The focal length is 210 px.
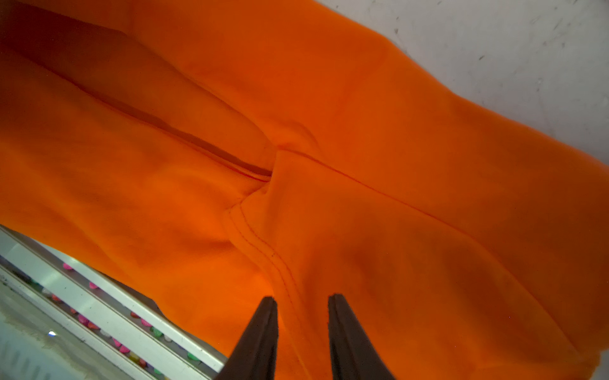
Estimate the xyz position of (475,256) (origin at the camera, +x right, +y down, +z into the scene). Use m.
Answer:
(0.110, 0.042, 0.135)

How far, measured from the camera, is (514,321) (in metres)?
0.132

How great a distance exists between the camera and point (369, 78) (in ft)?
0.418

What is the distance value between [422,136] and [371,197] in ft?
0.148

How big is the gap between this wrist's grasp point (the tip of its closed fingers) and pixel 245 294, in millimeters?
69

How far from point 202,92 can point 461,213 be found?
17.9cm

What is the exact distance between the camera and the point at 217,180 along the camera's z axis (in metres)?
0.136

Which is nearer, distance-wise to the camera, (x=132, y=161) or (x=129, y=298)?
(x=132, y=161)

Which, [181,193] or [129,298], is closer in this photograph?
[181,193]

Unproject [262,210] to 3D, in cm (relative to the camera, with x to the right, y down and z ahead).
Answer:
(-2.5, 1.5, 13.8)

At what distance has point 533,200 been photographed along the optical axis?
0.123 meters

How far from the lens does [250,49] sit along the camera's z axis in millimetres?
128

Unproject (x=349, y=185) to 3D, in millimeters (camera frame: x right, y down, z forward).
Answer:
(31, 0, 137)

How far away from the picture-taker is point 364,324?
5.52 inches

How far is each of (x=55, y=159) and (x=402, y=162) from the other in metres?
0.229

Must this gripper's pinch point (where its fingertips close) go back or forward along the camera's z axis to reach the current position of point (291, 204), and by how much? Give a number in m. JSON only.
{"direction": "forward", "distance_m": 0.044}

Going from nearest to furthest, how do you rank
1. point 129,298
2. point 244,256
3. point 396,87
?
point 396,87 < point 244,256 < point 129,298

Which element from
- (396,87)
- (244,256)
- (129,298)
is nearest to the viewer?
(396,87)

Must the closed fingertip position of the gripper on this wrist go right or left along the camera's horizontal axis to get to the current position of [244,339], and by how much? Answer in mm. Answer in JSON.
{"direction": "left", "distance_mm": 19}

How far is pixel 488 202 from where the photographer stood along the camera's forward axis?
0.129 m

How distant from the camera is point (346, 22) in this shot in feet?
0.414

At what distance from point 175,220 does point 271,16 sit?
0.135 metres

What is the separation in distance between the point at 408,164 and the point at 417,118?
0.084ft

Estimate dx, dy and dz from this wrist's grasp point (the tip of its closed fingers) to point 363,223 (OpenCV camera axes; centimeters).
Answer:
(4.0, -2.8, 4.4)

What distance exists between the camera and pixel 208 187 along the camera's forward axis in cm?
13.8

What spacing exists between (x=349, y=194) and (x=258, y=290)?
0.088 metres
